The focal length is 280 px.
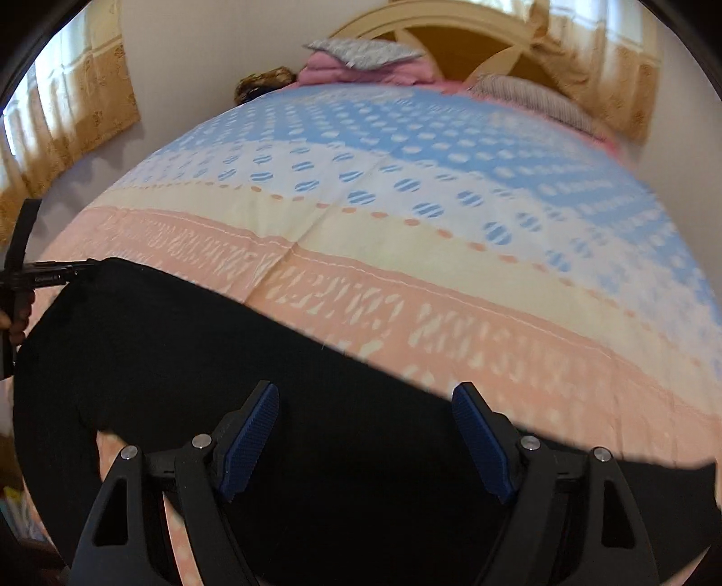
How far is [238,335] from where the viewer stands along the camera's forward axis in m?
0.167

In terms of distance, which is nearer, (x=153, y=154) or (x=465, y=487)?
(x=465, y=487)

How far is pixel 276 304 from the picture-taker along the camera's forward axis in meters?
0.187

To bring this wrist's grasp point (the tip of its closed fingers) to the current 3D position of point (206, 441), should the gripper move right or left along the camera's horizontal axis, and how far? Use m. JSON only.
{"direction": "left", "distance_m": 0.051}

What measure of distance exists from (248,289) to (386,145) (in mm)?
308

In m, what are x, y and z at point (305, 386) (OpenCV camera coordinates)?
(-0.033, 0.043, 0.148)

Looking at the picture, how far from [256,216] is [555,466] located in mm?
292

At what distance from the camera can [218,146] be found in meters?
0.424

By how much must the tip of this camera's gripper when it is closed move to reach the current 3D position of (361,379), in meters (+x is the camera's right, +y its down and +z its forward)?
(-0.003, 0.003, 0.022)

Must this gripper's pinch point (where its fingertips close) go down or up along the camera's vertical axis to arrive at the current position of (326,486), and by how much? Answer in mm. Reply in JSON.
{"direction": "down", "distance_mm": 55}

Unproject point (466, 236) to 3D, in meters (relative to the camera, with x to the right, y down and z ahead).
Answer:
(0.089, -0.063, 0.228)

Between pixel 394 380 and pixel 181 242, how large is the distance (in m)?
0.251

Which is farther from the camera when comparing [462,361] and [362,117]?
[362,117]

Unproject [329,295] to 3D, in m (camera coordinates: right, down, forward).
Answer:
(-0.025, -0.009, 0.190)

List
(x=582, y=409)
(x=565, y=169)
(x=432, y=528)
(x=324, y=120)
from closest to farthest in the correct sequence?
(x=432, y=528) < (x=582, y=409) < (x=565, y=169) < (x=324, y=120)

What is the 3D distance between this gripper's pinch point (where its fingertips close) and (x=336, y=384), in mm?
27

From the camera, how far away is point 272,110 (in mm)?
612

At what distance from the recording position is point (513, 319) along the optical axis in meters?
0.175

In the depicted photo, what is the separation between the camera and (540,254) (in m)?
0.218

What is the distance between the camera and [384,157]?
0.335 meters

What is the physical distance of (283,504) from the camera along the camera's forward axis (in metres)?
0.113

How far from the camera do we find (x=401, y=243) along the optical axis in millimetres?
223

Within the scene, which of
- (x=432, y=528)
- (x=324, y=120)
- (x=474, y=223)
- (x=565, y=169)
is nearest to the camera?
(x=432, y=528)

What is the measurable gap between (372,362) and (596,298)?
0.211m

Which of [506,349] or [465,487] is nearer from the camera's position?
[465,487]

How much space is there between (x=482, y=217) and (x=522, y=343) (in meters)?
0.143

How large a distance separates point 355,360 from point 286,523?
0.102 m
